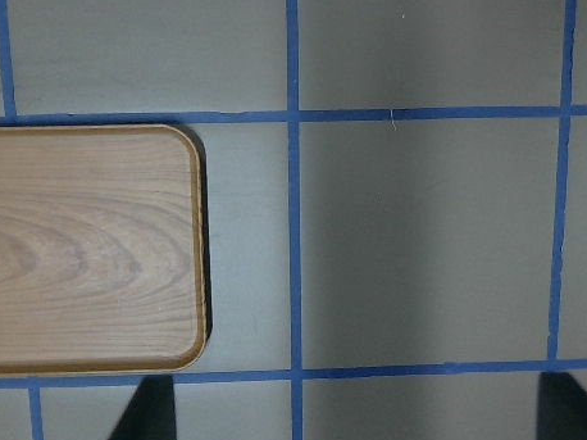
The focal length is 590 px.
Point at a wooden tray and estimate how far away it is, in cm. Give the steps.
Location: (32, 249)
Edge pixels: (46, 128), (51, 373)
Span in pixels = √((51 − 46)² + (373 − 128)²) = 245 px
True span ≈ 22.5 cm
Depth = focal length × true span ÷ span in pixels = 590 × 22.5 ÷ 245 = 54.2 cm
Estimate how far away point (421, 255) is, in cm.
54.5
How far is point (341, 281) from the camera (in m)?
0.545
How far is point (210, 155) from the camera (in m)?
0.524
